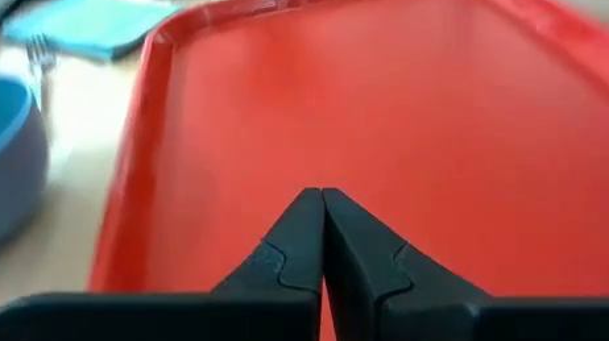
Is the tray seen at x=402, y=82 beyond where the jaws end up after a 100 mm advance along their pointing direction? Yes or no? Yes
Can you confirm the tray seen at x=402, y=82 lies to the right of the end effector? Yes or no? Yes
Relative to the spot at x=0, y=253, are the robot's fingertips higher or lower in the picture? Higher
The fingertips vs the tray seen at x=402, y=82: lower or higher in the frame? Lower
